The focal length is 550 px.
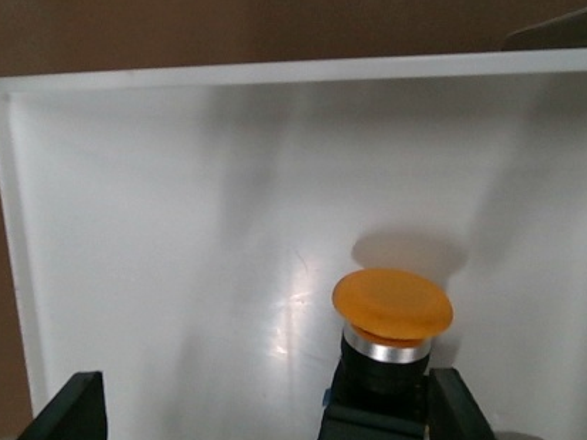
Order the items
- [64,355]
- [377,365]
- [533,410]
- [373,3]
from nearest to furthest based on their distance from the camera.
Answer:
[377,365] → [533,410] → [64,355] → [373,3]

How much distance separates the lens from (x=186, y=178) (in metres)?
0.209

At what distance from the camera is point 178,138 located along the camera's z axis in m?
0.204

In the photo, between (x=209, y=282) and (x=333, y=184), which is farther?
(x=209, y=282)

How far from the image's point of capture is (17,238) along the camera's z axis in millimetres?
226

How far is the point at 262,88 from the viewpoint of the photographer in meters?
0.191

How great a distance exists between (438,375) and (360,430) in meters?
0.057

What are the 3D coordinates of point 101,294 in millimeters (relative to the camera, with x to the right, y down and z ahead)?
(-79, 30, 230)

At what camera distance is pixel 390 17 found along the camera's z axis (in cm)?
36.6

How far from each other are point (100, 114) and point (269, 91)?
6.7 cm

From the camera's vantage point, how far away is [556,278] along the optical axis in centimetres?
18.8

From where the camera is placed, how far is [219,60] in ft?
1.296

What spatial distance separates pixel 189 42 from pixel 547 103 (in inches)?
11.40

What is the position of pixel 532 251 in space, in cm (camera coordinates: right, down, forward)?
(8.2, 1.1, 18.8)

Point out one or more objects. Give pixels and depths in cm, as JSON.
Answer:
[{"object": "button", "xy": [387, 383], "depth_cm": 18.3}]

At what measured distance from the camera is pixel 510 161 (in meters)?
0.181

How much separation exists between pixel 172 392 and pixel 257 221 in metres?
0.086

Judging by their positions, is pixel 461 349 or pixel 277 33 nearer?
pixel 461 349
